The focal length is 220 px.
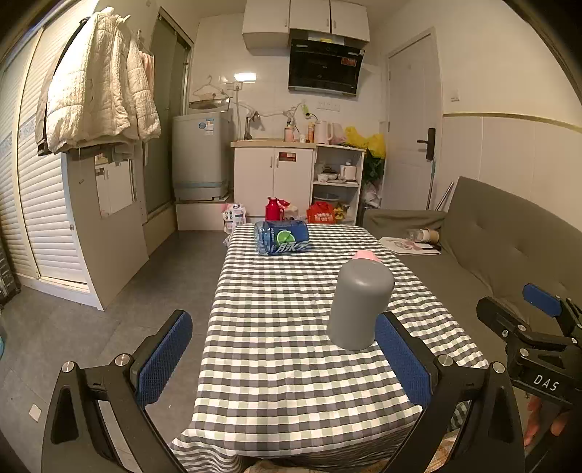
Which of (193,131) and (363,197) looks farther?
(363,197)

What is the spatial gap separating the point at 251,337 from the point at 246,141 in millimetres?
1869

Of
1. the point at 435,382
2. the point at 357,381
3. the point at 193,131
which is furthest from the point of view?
the point at 193,131

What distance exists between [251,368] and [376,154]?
2274mm

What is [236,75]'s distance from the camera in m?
1.827

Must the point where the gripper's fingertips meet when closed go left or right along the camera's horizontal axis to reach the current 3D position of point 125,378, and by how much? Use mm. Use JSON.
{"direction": "left", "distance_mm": 53}

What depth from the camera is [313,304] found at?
34.2 centimetres

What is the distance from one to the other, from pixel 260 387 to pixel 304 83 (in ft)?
7.985

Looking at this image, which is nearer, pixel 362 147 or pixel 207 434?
pixel 207 434

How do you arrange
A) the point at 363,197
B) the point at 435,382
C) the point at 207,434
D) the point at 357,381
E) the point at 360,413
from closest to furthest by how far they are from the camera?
the point at 435,382
the point at 207,434
the point at 360,413
the point at 357,381
the point at 363,197

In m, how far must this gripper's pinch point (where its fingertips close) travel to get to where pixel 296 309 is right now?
0.207

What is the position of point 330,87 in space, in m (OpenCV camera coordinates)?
(0.491, -1.651, 1.827)

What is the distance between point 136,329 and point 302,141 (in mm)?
1926

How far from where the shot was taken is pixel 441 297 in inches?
26.42

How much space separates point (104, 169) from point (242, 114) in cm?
159.9

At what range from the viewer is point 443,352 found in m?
0.233

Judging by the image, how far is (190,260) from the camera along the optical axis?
1483 mm

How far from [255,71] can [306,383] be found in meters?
2.607

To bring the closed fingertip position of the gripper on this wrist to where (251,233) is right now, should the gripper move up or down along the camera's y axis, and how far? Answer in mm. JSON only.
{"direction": "up", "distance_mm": 75}

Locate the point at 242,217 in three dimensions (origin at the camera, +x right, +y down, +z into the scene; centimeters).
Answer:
(-35.5, -27.5, 194.5)

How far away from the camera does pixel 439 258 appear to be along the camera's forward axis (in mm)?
963

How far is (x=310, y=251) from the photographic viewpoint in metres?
0.513

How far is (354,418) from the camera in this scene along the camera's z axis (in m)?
0.168

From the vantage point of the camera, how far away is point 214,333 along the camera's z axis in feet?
0.895

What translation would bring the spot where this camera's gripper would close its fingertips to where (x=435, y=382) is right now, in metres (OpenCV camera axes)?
(0.052, 0.010, -0.079)

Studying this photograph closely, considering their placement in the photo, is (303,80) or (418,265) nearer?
(418,265)

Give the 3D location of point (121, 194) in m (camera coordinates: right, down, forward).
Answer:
(-0.977, -0.332, 1.073)
